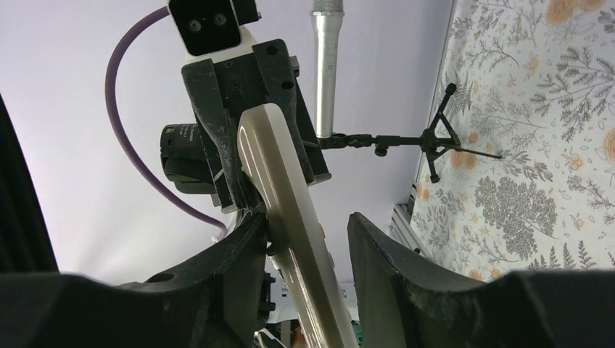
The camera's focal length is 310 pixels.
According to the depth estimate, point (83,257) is 84 cm from the camera.
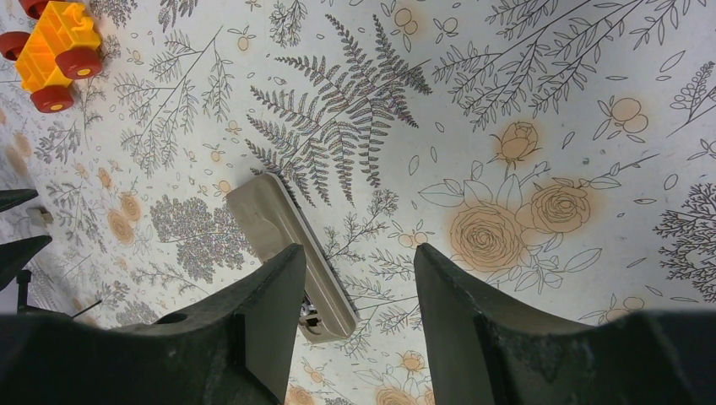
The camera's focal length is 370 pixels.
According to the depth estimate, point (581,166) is 17 cm from the camera.
